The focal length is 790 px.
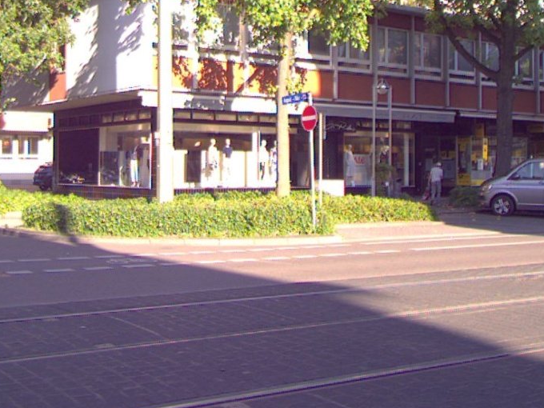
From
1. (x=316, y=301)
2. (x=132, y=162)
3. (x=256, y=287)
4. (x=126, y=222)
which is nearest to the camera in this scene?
(x=316, y=301)

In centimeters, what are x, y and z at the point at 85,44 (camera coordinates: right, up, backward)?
(-707, 578, -2881)

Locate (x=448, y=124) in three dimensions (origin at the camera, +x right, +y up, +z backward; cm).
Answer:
(877, 395, -4125)

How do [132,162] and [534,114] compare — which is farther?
[534,114]

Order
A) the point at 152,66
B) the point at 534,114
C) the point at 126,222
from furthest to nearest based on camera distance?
the point at 534,114 → the point at 152,66 → the point at 126,222

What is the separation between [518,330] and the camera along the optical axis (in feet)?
26.6

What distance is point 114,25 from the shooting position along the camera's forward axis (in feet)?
88.6

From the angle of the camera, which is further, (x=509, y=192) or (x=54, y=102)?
(x=54, y=102)

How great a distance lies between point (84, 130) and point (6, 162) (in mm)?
27114

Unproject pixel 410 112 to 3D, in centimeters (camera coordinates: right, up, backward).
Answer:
(592, 387, -3522)

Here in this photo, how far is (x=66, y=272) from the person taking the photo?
1311 cm

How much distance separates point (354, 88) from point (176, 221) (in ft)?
52.7

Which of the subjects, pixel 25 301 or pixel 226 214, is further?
pixel 226 214

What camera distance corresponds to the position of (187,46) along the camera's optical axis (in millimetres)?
27308

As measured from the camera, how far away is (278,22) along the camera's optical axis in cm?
2263

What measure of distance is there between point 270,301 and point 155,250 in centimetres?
820

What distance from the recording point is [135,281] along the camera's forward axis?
39.6 ft

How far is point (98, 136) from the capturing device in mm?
32513

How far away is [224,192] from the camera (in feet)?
101

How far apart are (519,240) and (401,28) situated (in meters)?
16.3

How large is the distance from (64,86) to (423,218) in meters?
14.8

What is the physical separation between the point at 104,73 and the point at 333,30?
831 cm

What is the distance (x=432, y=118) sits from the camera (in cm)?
3618
